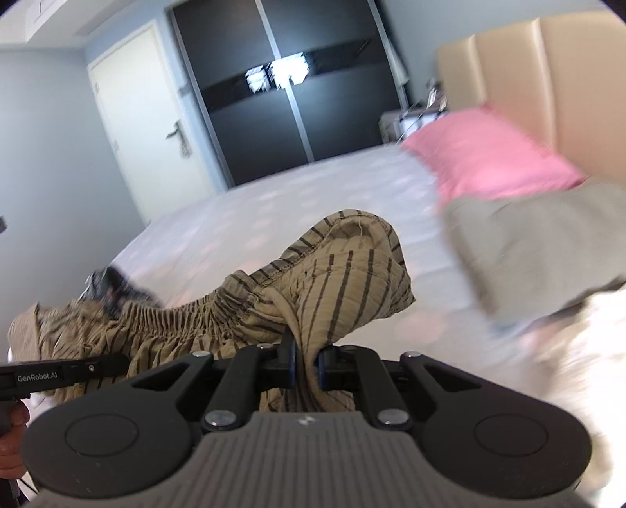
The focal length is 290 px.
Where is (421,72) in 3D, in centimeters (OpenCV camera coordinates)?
(84.0, -142.1, 172.7)

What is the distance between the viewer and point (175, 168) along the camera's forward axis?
2.42 meters

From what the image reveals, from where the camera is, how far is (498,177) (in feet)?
2.02

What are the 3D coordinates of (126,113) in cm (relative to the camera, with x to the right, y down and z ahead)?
(-173.3, -140.4, 208.7)

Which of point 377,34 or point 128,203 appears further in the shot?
point 128,203

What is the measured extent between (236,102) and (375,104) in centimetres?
119.7

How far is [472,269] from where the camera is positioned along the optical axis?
0.41m

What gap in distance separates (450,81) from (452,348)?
1.54 metres

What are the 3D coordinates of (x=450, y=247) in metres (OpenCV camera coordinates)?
(0.286, -0.028, 0.540)

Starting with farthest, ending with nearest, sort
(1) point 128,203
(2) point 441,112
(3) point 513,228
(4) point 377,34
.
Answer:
(1) point 128,203 > (4) point 377,34 > (2) point 441,112 > (3) point 513,228

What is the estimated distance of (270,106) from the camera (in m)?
2.22

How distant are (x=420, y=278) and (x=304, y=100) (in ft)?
7.29

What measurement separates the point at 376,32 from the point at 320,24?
0.48 meters

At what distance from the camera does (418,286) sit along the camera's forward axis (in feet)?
1.56

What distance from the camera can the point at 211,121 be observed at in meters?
2.26

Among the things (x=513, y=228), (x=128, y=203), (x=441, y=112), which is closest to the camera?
(x=513, y=228)

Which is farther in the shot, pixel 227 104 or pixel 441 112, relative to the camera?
pixel 227 104

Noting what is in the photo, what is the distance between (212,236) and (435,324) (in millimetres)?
822

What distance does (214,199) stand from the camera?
1554 mm

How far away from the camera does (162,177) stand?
2461mm

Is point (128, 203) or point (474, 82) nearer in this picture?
point (474, 82)

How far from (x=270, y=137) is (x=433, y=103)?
4.574 ft

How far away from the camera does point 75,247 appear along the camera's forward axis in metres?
1.64
